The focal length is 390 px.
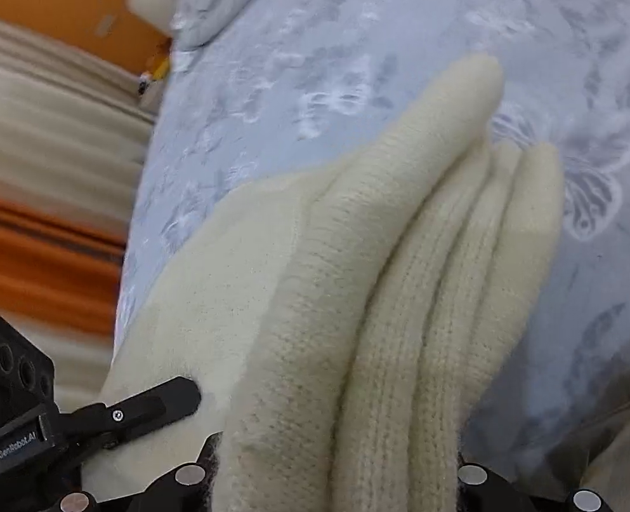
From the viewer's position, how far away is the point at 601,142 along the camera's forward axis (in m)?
0.175

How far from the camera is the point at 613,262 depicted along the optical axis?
155 millimetres

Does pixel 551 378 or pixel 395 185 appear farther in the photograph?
pixel 551 378

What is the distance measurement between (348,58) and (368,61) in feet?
0.134

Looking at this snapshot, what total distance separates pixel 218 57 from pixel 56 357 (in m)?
1.146

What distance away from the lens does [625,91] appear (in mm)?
168

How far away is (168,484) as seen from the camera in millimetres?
75

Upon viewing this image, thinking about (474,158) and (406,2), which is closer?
(474,158)

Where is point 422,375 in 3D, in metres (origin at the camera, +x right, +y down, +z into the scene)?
(0.025, 0.027, 0.085)

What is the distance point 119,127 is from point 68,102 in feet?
1.109

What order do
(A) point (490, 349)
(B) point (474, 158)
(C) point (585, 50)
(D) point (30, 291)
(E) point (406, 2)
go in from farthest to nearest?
(D) point (30, 291), (E) point (406, 2), (C) point (585, 50), (B) point (474, 158), (A) point (490, 349)

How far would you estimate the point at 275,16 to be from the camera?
698mm

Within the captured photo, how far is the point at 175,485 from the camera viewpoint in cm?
7.5

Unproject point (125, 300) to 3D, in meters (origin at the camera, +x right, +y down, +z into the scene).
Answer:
(-0.392, 0.083, 0.744)

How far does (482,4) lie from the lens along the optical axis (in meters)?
0.283

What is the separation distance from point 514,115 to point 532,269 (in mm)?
178

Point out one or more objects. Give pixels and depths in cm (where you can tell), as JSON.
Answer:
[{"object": "grey-blue bed cover", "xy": [579, 4]}, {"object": "garment", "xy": [421, 271], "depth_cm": 9.3}]

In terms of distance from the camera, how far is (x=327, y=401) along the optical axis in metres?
0.080
